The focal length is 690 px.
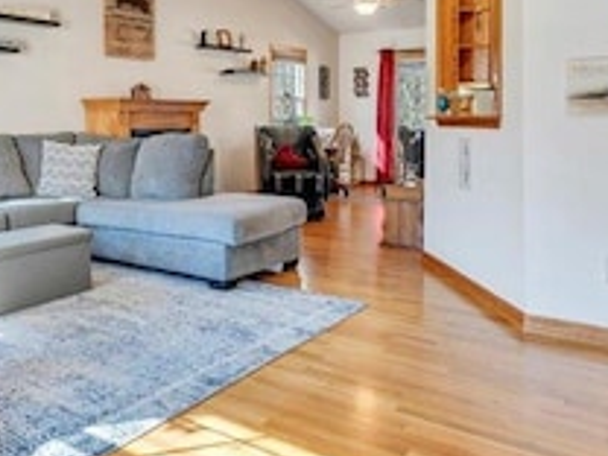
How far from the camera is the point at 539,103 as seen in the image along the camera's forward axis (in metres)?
3.60

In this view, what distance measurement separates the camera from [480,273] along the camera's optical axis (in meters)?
4.26

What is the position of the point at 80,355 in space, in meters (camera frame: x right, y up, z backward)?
(-0.99, -0.54, -2.94)

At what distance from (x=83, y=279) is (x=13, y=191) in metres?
1.26

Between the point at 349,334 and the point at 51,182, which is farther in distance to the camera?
the point at 51,182

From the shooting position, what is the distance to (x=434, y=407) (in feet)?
9.05

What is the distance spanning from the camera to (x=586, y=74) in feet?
11.3

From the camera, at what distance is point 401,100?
965 centimetres

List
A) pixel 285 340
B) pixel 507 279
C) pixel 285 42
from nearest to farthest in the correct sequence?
pixel 285 340
pixel 507 279
pixel 285 42

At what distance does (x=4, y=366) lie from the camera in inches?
108

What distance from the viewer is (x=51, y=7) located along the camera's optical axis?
528cm

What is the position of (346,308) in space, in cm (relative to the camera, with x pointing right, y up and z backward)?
(17, -39, -388)

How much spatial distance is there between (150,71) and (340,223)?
232 cm

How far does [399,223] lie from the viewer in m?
5.56

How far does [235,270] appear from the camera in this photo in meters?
4.10

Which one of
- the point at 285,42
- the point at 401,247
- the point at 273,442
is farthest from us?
the point at 285,42

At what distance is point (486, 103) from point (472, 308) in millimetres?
1142

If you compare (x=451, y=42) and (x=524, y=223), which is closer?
(x=524, y=223)

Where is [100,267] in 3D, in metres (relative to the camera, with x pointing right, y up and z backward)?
(-1.37, -0.25, -4.43)

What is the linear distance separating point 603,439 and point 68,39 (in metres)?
4.71

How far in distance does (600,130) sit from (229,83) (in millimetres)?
4806

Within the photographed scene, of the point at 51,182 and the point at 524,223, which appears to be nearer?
the point at 524,223

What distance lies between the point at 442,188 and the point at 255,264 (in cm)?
137
